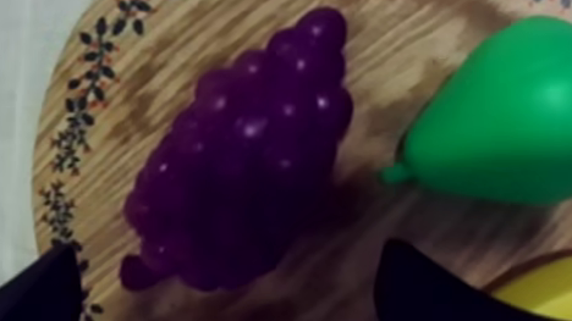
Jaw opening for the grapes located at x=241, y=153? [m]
0.063 m
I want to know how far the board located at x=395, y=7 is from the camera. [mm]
185 mm
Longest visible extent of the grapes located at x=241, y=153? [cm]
12.0 cm
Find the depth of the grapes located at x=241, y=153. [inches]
6.4 in
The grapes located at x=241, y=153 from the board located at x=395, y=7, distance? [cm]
9.5 cm
